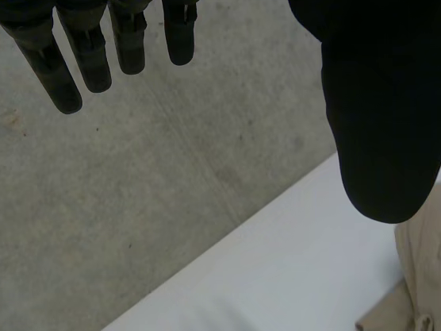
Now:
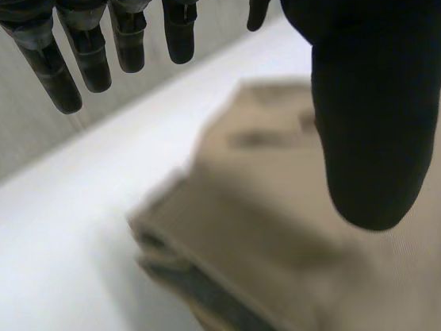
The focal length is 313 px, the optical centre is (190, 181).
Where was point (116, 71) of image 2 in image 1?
[266, 166]
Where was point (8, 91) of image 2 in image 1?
[181, 195]
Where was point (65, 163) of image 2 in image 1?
[232, 257]
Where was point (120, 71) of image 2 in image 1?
[269, 165]
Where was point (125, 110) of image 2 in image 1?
[277, 201]
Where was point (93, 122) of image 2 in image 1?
[249, 215]
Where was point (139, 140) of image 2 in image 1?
[303, 231]
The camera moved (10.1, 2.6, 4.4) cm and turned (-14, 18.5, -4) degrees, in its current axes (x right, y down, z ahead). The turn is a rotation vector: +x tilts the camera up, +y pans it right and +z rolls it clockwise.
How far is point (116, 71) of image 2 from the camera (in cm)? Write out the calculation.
In image 1: (266, 166)
Lens distortion: small
With the camera's turn undone = (266, 166) rotated by (14, -18.5, 4) degrees = (168, 90)
Shift in x = 168 - 116 = 52 px
Pixels from centre = 168 - 190 = -22 px
Depth = (focal length · move right - pixels from centre · move ahead) / shift = (313 · 10.1 - (-22) · 4.4) / 52 = (3161.3 - (-96.8)) / 52 = 3258.1 / 52 = 62.7 cm
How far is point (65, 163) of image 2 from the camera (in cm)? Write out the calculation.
In image 1: (232, 257)
Lens distortion: small
With the camera's turn undone = (232, 257) rotated by (14, -18.5, 4) degrees = (127, 178)
Shift in x = 127 - 65 = 62 px
Pixels from centre = 127 - 190 = -63 px
Depth = (focal length · move right - pixels from centre · move ahead) / shift = (313 · 10.1 - (-63) · 4.4) / 62 = (3161.3 - (-277.2)) / 62 = 3438.5 / 62 = 55.5 cm
